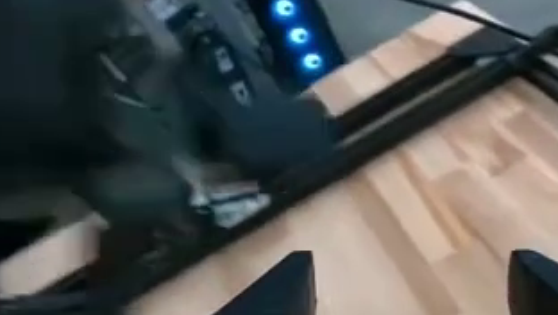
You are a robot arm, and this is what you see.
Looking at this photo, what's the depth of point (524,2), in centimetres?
212.6 cm

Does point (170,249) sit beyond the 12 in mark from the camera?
yes

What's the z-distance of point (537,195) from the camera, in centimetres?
44.8 cm

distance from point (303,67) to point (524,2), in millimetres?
882 mm

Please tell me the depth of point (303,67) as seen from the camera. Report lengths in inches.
87.1 in

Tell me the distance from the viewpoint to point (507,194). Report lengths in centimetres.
46.5 cm

